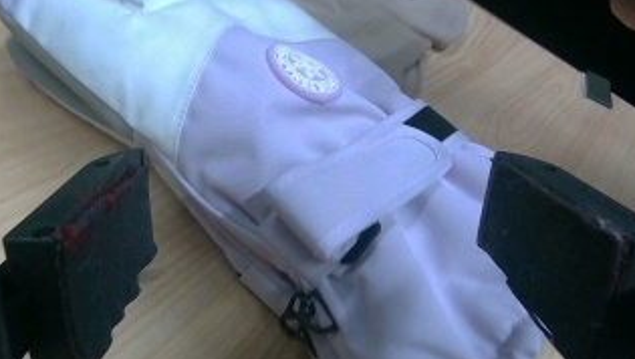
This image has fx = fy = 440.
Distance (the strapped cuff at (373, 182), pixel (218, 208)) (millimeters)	53
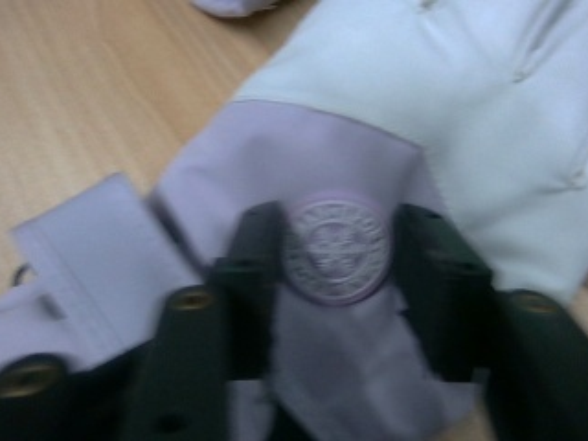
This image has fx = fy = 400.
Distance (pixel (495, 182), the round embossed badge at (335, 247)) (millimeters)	50
